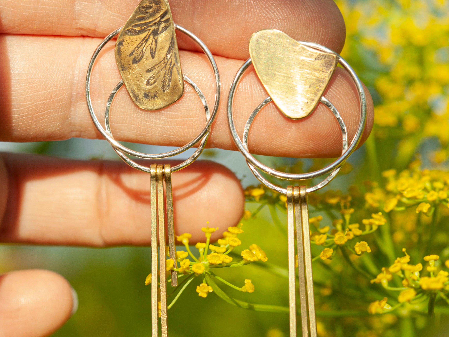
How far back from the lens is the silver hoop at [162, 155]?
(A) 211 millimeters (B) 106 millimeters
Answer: B
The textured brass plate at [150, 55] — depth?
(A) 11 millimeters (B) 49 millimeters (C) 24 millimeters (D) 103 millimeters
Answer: D
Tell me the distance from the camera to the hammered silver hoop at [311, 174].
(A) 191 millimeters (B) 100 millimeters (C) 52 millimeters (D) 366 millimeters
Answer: B
